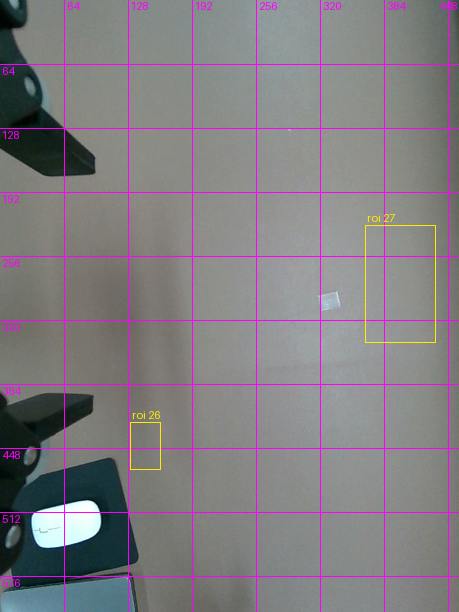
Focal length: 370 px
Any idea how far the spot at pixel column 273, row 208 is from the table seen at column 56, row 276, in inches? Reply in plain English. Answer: The distance is about 14.4 in.
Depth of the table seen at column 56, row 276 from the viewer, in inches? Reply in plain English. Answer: The table seen at column 56, row 276 sits about 23.8 in away.
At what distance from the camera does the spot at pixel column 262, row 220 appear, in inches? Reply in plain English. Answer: Looks like 22.8 in.
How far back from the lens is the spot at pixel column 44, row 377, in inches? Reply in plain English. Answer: Roughly 23.4 in from the viewpoint.
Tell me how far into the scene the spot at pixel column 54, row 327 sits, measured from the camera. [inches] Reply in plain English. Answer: Approximately 23.6 in.
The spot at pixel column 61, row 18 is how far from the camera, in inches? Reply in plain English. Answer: It's roughly 25.2 in from the lens.
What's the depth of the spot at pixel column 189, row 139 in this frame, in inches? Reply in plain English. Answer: Depth: 23.6 in.
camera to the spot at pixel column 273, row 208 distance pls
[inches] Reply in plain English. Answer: The depth is 22.8 in.
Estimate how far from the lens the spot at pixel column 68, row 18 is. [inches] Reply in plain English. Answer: The camera is 25.2 in from the spot at pixel column 68, row 18.
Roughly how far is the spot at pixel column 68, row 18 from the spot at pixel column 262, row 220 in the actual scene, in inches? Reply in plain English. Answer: Just about 19.6 in.
